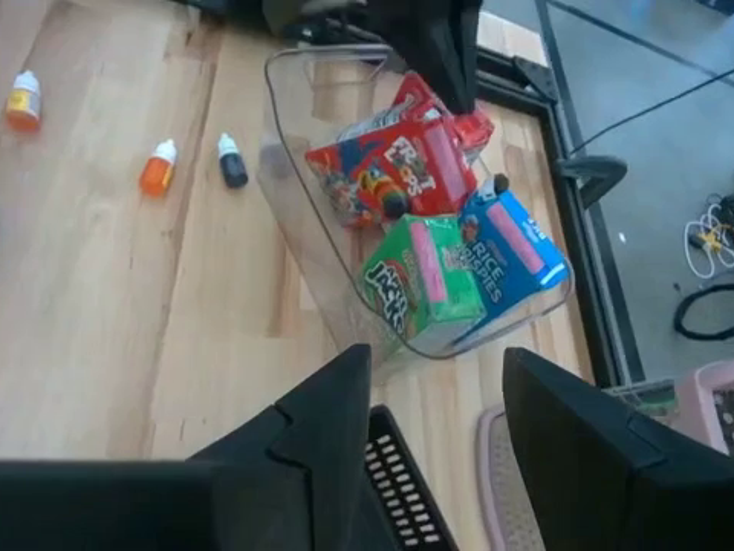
> To close up the space between the gripper and the small orange-and-white vial located at (158, 170), which way should the gripper move sideways? Format: JSON
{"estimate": "left"}
> The small orange-and-white vial located at (158, 170) is where the green packet located at (416, 276) has to end up. Which way does it move, left or right? Format: JSON
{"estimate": "left"}
> quick one: in the image, would the small orange-and-white vial located at (158, 170) go down or up to get to the green packet located at (416, 276)? Format: JSON
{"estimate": "down"}
